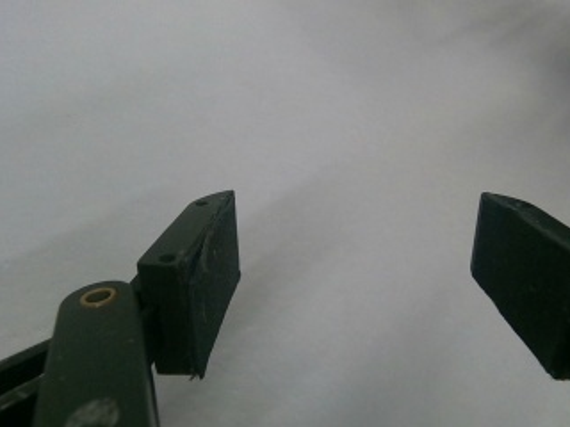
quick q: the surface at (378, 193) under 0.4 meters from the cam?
Yes

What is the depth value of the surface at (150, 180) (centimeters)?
14.9 centimeters

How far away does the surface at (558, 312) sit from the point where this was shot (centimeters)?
7.0 centimeters

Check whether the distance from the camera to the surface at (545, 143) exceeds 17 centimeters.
Yes

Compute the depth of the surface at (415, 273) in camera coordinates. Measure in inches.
6.5 inches

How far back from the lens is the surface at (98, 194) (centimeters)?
14.2 centimeters

